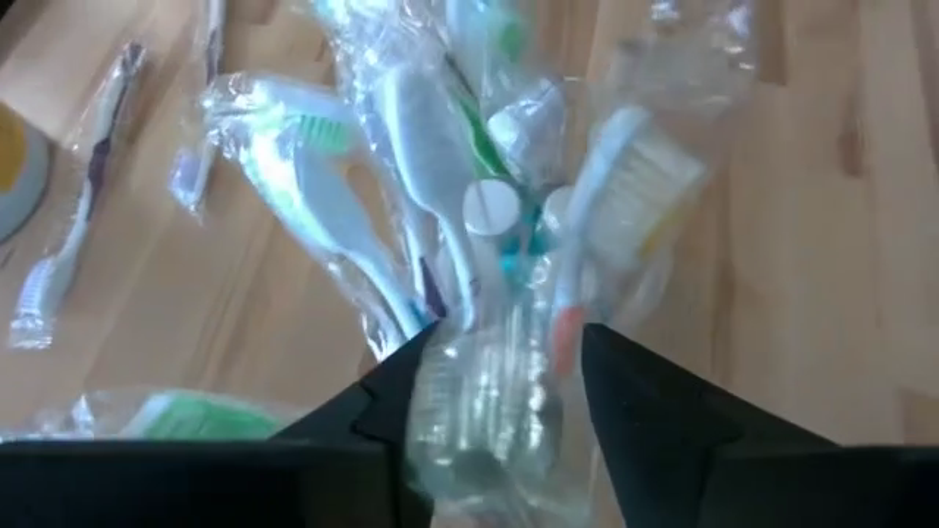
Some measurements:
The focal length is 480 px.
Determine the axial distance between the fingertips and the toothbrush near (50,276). 14.7 centimetres.
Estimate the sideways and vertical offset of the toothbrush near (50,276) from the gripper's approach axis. 24.6 centimetres to the left, 3.8 centimetres down.
